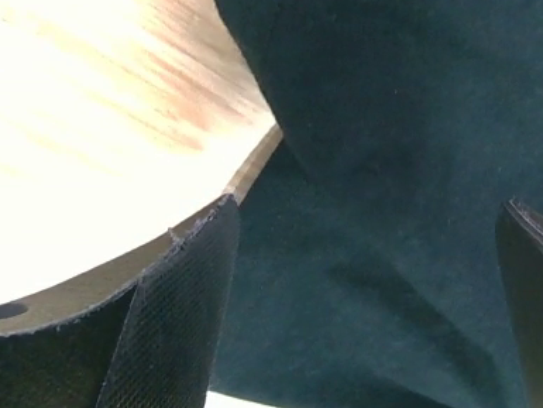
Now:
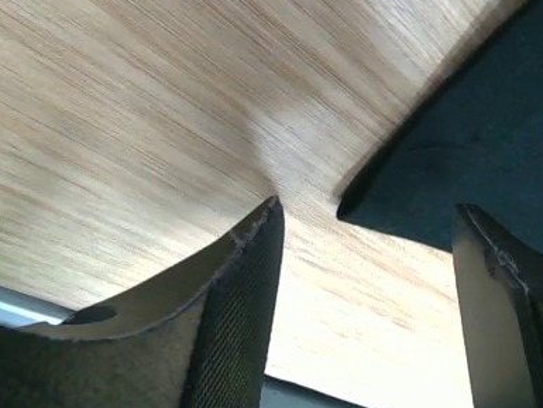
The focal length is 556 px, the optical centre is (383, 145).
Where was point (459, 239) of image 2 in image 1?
on the gripper
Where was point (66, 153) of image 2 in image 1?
out of view
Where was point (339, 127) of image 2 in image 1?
hidden
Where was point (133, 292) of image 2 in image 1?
on the gripper
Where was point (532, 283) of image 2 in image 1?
on the gripper
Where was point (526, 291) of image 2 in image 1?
on the gripper
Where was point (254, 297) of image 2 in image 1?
on the gripper
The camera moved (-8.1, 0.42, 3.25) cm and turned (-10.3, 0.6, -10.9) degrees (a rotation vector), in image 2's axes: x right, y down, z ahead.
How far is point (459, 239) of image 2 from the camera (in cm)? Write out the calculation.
Match in image 1: it moves with the camera, so can't triangulate
Depth by eye ~ 13.3 cm
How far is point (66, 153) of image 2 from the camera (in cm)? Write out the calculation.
Match in image 1: out of view, so can't triangulate
Depth by eye ~ 12.5 cm
